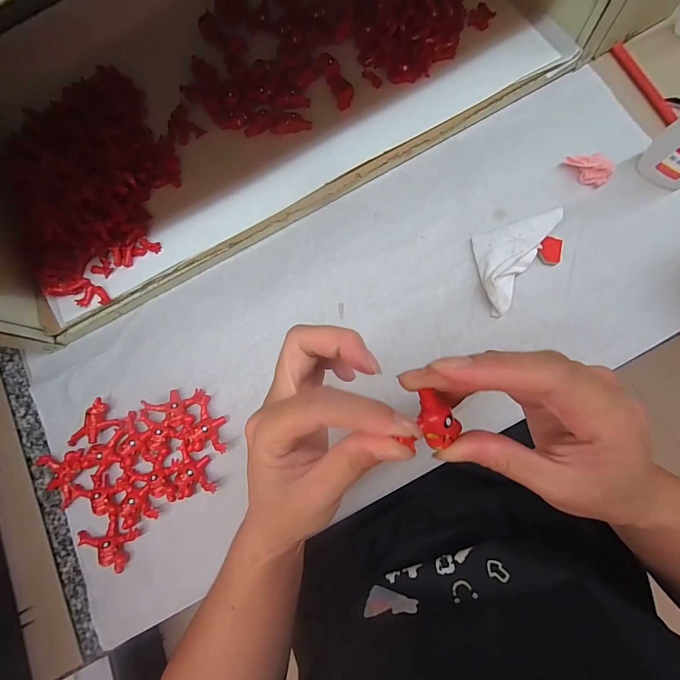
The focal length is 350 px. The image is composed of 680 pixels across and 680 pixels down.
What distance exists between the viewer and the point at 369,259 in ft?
1.049

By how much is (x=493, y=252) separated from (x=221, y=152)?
27.1cm

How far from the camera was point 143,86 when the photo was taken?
35.4cm

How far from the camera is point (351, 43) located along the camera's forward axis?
0.337 metres

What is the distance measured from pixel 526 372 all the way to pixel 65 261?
1.282ft

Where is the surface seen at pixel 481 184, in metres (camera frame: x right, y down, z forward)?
(0.130, -0.142, 0.321)

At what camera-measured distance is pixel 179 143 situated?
13.46 inches

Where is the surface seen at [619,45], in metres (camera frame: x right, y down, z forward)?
(0.260, -0.273, 0.325)

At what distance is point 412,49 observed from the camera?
0.326m

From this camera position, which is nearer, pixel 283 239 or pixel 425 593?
pixel 425 593

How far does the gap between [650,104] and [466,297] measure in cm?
24.2

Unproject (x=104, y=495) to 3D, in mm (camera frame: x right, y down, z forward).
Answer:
(-199, 132, 296)

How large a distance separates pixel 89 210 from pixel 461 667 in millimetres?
438

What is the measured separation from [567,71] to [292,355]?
0.381 meters

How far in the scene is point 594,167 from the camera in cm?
29.6

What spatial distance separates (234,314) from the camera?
322mm

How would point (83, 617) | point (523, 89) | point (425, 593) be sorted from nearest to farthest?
1. point (425, 593)
2. point (83, 617)
3. point (523, 89)

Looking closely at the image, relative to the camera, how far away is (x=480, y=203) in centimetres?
31.7

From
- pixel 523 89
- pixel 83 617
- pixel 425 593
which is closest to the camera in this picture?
pixel 425 593

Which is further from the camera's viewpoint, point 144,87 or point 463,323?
point 144,87

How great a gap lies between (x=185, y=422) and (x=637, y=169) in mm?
450

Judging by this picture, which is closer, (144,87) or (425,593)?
(425,593)

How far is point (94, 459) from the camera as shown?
0.984 feet
